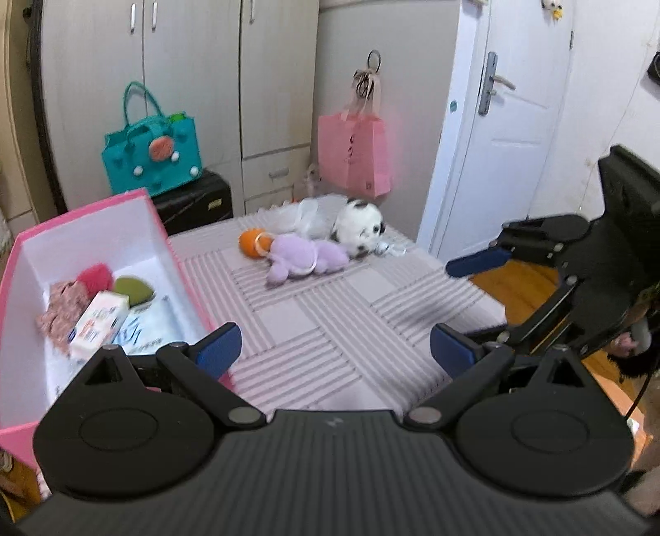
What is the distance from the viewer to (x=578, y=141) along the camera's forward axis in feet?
3.67

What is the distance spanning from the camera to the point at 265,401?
258 mm

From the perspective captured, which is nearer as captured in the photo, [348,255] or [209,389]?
[209,389]

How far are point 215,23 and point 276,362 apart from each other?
1074 millimetres

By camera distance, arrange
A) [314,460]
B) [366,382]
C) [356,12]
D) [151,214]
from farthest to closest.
[356,12] > [151,214] > [366,382] > [314,460]

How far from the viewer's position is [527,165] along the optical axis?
1.20 m

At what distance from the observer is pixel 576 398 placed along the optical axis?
0.170 ft

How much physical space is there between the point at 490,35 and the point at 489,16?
6.8cm

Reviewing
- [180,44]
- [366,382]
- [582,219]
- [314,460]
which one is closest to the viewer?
[314,460]

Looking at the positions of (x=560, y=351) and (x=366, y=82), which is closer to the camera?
(x=560, y=351)

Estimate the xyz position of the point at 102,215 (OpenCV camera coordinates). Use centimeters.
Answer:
(-30.0, -5.2, 31.6)

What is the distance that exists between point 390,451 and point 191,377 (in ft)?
0.18

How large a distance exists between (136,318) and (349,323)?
0.25m

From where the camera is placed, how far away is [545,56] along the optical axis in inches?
33.62

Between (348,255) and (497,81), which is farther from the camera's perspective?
(497,81)

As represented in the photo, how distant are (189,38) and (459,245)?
51.17 inches

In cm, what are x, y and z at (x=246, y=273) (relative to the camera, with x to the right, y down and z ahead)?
(-11.7, 2.5, 40.3)

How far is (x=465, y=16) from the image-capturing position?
23.78 inches

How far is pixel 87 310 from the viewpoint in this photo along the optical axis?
0.832 feet

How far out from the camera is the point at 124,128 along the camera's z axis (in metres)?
0.77

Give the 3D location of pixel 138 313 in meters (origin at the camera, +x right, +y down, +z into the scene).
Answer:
(-0.221, 0.066, 0.296)

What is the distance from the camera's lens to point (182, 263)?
40.3 centimetres

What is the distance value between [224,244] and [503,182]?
1.17m
